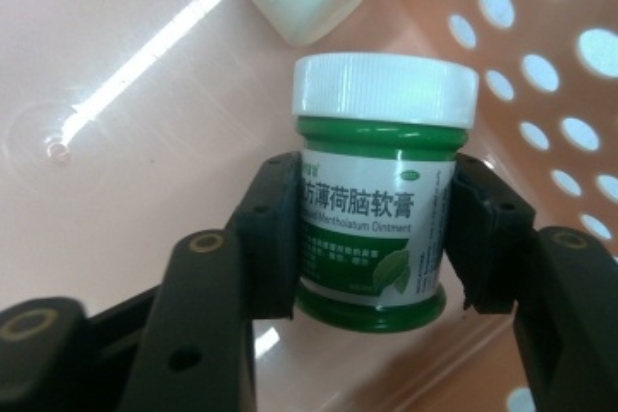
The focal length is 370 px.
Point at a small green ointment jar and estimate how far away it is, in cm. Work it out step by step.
Pixel: (383, 107)
Opposite edges: (386, 55), (386, 330)
Size in pixels = 330 - 55 = 275 px
Real size ≈ 6.0 cm
Depth = focal length * real size / size in pixels = 370 * 6.0 / 275 = 8.1 cm
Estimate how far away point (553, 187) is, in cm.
9.8
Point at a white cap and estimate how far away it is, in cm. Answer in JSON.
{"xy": [364, 86], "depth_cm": 7.7}
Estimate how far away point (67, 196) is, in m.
0.10
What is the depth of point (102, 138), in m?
0.10
